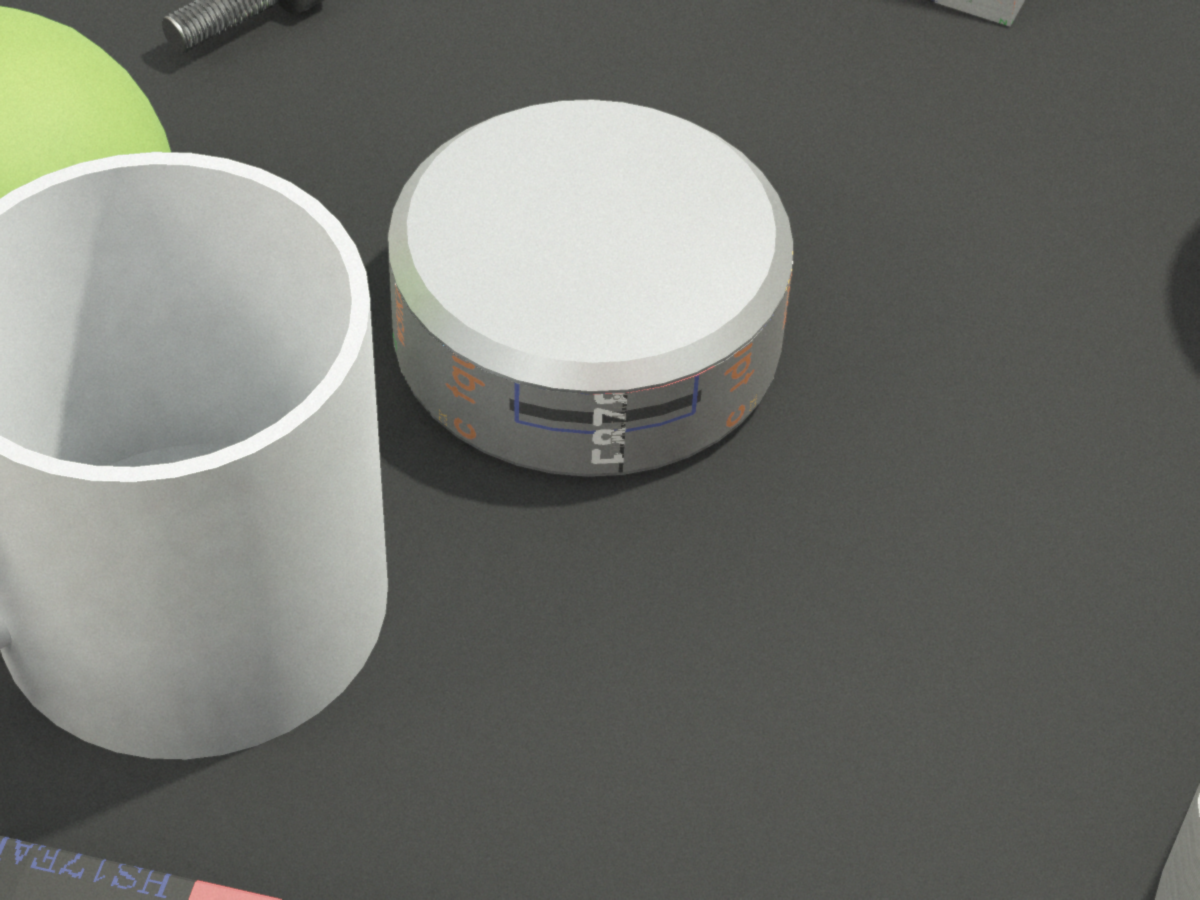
Do you know how wide the can located at (x=589, y=287) is in metres? Round it. 0.08 m
